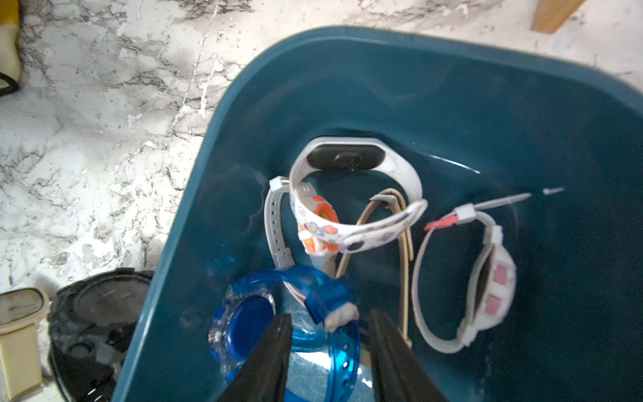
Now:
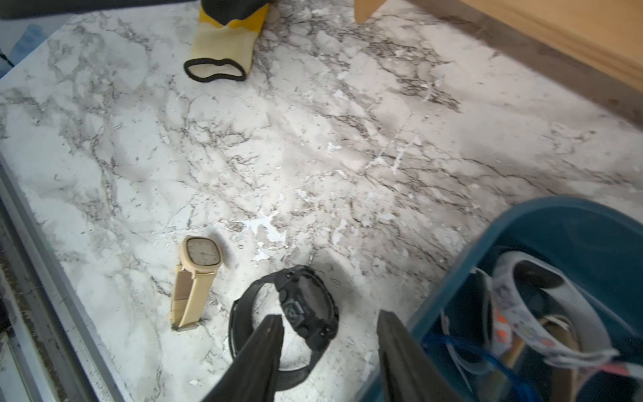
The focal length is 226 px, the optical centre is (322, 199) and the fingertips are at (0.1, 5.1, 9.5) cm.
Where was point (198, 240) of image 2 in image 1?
[7, 295]
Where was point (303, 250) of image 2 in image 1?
[134, 250]
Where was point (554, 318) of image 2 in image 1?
[383, 196]
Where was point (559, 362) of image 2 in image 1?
[353, 245]
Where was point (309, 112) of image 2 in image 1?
[98, 91]
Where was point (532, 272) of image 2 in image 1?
[341, 155]
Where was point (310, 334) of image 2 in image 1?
[92, 349]
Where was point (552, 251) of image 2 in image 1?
[368, 120]
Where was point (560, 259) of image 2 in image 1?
[385, 127]
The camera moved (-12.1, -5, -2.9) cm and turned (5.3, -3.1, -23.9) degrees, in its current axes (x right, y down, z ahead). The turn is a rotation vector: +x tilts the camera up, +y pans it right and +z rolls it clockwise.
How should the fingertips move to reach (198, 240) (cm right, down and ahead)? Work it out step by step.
Match in image 1: (7, 295)
Lens distortion: small
Corrected for the turn = (7, 295) rotated by (-5.3, 3.1, 23.9) degrees = (21, 183)
Disparity in x = 21 - 198 = -177 px
Pixels from centre = 21 - 322 = -301 px
Depth = (focal length * move right - pixels from centre * move ahead) / disparity = (226 * (-12.1) - (-301) * (-2.9)) / (-177) = (-2734.6 - 872.9) / (-177) = -3607.5 / (-177) = 20.4 cm
Right of the camera ~ -11.3 cm
Down from the camera ~ 3.4 cm
From the fingertips = (right, down, depth) - fingertips = (-11.3, 3.4, 20.4) - (0.1, 5.1, 9.5) = (-11.4, -1.7, 10.9) cm
Between the fingers? no
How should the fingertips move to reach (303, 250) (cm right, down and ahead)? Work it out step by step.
Match in image 1: (134, 250)
Lens distortion: small
Corrected for the turn = (134, 250) rotated by (-5.3, 3.1, 23.9) degrees = (144, 193)
Disparity in x = 144 - 303 = -159 px
Pixels from centre = 144 - 322 = -178 px
Depth = (focal length * move right - pixels from centre * move ahead) / disparity = (226 * (-12.1) - (-178) * (-2.9)) / (-159) = (-2734.6 - 516.2) / (-159) = -3250.8 / (-159) = 20.4 cm
Right of the camera ~ -1.7 cm
Down from the camera ~ 4.3 cm
From the fingertips = (right, down, depth) - fingertips = (-1.7, 4.3, 20.4) - (0.1, 5.1, 9.5) = (-1.8, -0.8, 10.9) cm
Between the fingers? no
